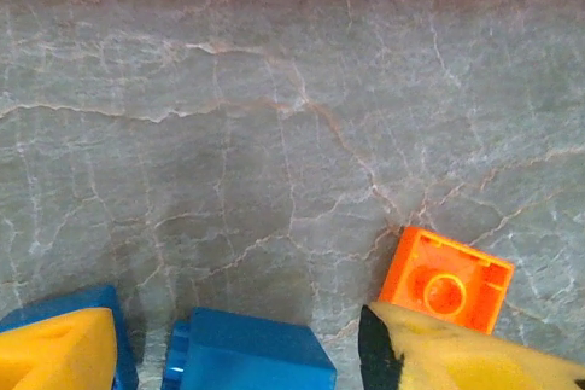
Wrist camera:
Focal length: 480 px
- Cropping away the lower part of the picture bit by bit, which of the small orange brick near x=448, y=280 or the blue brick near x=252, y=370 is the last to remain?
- The small orange brick.
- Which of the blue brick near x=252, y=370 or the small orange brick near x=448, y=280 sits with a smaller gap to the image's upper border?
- The small orange brick.
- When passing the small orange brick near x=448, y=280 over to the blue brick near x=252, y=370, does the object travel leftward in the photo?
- Yes.
